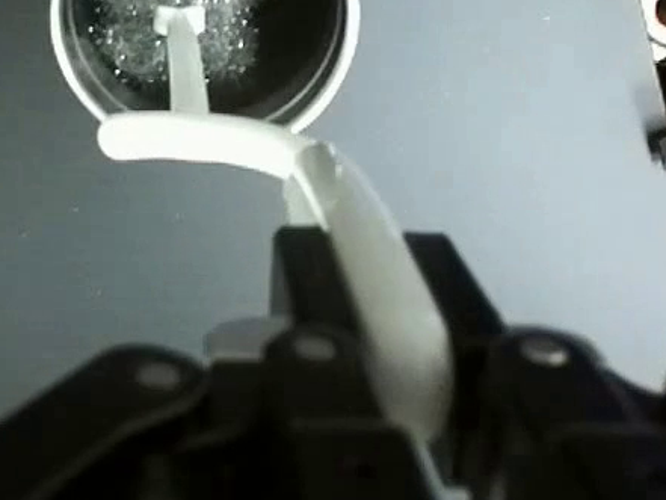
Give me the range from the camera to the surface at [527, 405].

4.8 inches.

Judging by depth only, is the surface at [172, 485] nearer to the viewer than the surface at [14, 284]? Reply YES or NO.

YES.

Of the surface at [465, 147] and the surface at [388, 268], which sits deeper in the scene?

The surface at [465, 147].

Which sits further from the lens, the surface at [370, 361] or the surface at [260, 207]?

The surface at [260, 207].

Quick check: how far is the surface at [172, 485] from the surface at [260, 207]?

18.1 inches.

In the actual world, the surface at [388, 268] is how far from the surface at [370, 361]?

0.7 inches.

